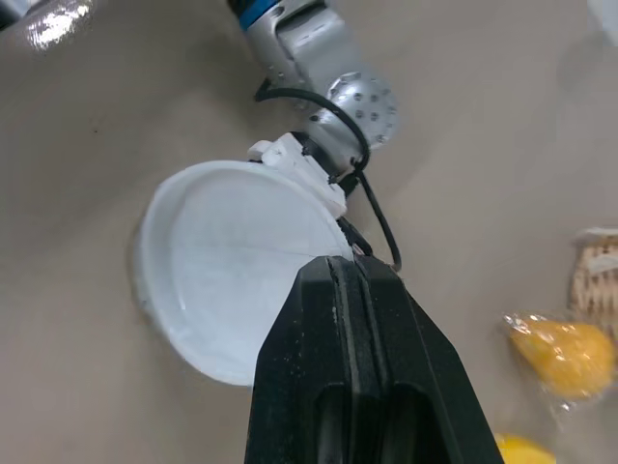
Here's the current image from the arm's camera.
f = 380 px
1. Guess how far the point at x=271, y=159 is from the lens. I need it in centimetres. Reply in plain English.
The distance from the camera to the point at x=271, y=159 is 19.7 centimetres.
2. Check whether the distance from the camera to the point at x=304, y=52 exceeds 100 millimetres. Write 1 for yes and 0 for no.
1
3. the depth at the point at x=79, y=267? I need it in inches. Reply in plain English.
The point at x=79, y=267 sits 9.2 inches from the camera.
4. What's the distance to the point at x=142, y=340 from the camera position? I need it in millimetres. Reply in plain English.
The camera sees the point at x=142, y=340 at a depth of 241 millimetres.
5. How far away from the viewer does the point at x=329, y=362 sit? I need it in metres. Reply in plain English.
The point at x=329, y=362 has a depth from the camera of 0.059 metres.
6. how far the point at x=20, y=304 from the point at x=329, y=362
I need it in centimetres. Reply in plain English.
The actual distance between the point at x=20, y=304 and the point at x=329, y=362 is close to 23.6 centimetres.
